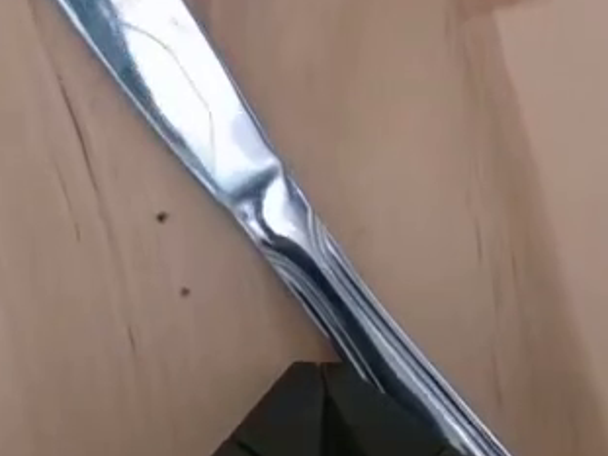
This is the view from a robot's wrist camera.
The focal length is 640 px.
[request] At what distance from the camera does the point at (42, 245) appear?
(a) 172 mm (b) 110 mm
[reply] (b) 110 mm
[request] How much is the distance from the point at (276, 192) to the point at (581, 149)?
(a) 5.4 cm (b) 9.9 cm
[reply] (a) 5.4 cm
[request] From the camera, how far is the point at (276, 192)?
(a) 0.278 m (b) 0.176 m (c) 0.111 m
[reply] (c) 0.111 m
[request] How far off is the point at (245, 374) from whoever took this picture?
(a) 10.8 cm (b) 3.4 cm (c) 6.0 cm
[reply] (a) 10.8 cm
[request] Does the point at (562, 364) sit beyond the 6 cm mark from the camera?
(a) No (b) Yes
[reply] (b) Yes
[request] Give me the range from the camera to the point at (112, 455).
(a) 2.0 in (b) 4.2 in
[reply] (b) 4.2 in
